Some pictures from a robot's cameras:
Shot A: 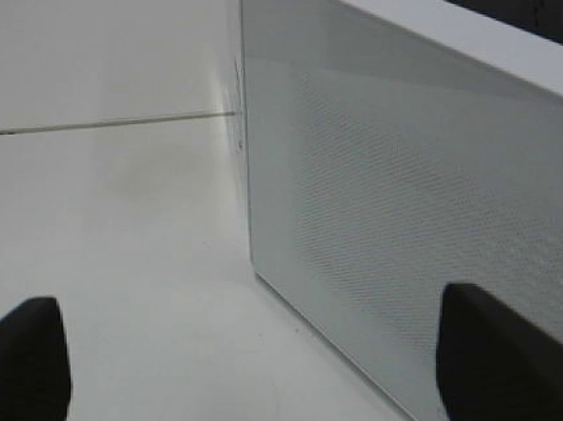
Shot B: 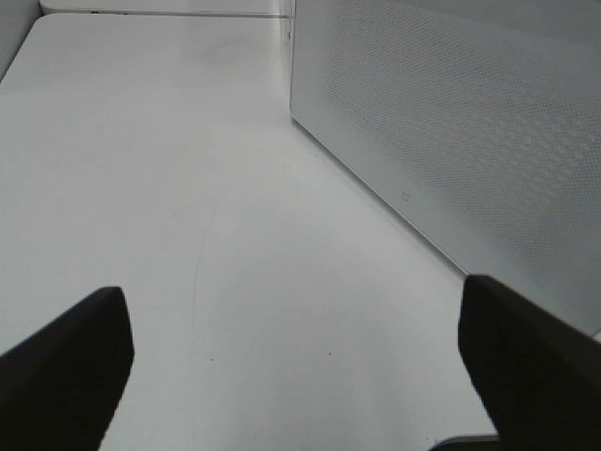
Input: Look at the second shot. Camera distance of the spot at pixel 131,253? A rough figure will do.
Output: Roughly 42 centimetres from the viewpoint.
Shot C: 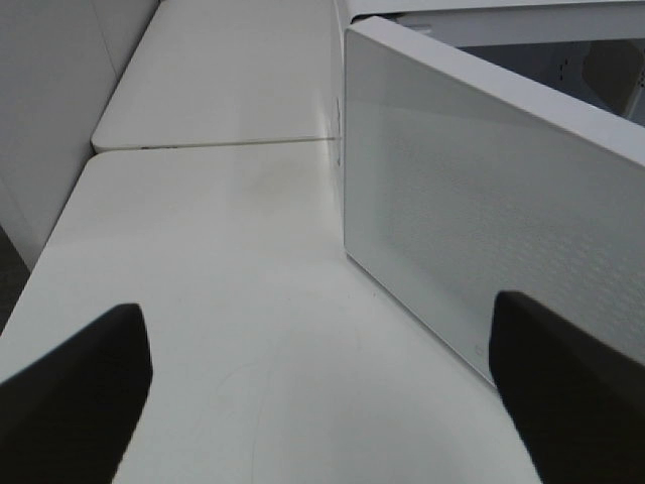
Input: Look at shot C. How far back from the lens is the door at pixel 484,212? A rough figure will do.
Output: About 34 centimetres.
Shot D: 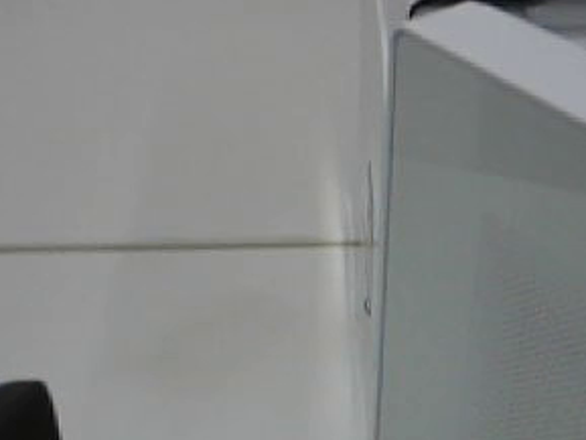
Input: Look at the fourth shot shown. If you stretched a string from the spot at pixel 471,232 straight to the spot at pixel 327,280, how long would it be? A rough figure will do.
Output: Roughly 30 centimetres in a straight line.
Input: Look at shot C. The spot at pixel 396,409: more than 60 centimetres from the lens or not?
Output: no
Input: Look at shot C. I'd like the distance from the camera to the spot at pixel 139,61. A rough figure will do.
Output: Approximately 92 centimetres.
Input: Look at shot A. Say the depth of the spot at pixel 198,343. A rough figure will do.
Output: I'd estimate 45 centimetres.
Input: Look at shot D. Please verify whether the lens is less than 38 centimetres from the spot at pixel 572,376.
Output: yes
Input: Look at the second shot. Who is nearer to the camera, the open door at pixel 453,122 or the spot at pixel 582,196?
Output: The spot at pixel 582,196 sits closer.
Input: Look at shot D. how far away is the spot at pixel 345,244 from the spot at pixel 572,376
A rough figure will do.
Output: It comes to 35 centimetres.
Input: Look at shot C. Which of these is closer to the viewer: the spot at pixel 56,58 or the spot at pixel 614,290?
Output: Closer: the spot at pixel 614,290
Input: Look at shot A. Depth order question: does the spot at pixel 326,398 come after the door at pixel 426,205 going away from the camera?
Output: yes
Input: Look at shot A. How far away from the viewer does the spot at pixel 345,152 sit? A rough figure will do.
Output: Roughly 33 centimetres from the viewpoint.
